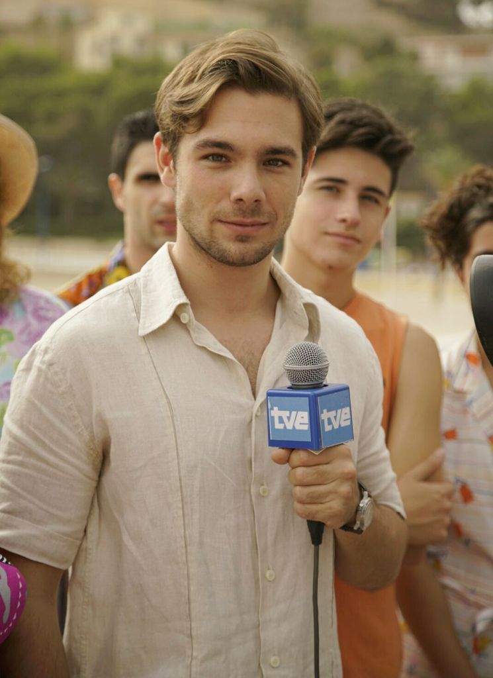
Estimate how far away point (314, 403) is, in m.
1.87
